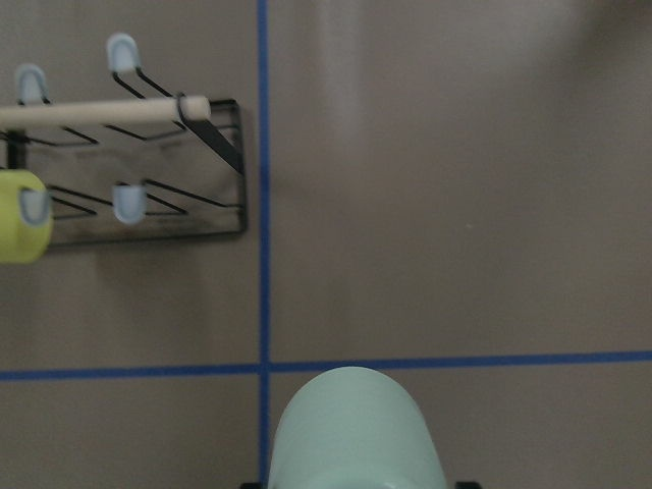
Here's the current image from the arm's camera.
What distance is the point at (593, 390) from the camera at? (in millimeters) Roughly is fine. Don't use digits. four hundred seventy millimetres
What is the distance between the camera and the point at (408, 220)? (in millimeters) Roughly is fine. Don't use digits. four hundred seventy-one millimetres
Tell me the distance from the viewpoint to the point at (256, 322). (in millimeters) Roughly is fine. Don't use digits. four hundred sixty-five millimetres
